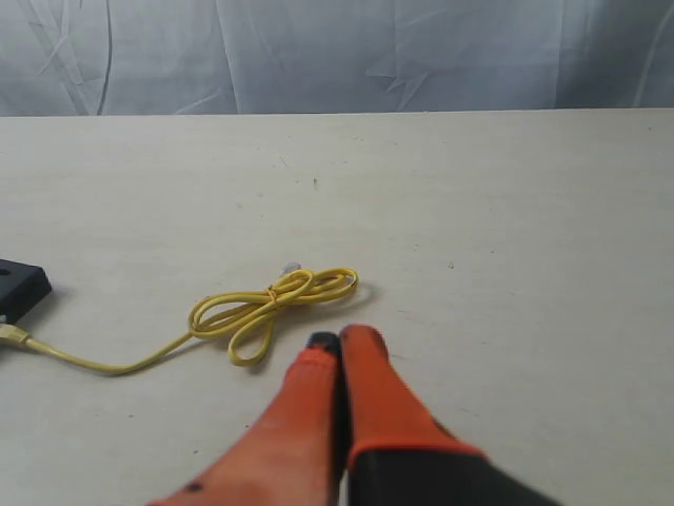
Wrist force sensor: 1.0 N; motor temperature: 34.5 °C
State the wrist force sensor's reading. The wrist force sensor reads 1.0 N.
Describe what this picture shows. An orange and black gripper reaches over a pale tabletop where a cable lies near a dark object at the left edge, with a grey sheet hanging behind.
Distance from camera to the surface at x=498, y=459: does it exceed 10 cm? True or false? true
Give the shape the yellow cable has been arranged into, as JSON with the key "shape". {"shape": "looped bundle"}
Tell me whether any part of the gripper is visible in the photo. Yes, it's visible.
